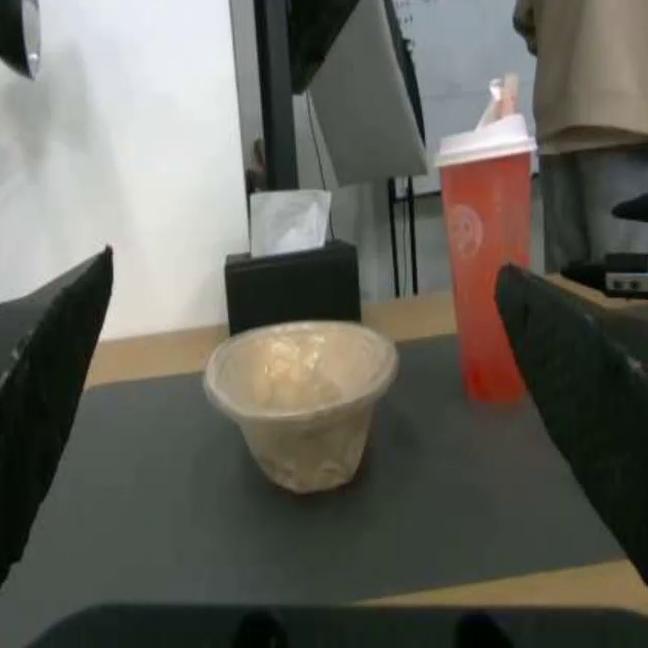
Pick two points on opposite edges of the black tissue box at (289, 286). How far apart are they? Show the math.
Real span: about 19.5 cm
Endpoints: (226, 293), (359, 279)
Span in the image = sqrt((359 - 226)^2 + (293 - 279)^2) = 134 px
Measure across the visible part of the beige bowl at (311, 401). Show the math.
Real span: about 13.9 cm
Endpoints: (210, 360), (368, 425)
Span in the image = sqrt((368 - 210)^2 + (425 - 360)^2) = 171 px
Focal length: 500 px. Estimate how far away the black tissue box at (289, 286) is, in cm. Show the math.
Depth = focal length * real span / span in the image = 500 * 19.5 / 134 = 72.8 cm
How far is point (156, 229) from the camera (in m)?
0.875
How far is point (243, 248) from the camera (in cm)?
87.8
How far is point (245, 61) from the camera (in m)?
2.840
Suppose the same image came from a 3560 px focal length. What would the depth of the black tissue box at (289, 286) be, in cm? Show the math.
Depth = focal length * real span / span in the image = 3560 * 19.5 / 134 = 518.1 cm
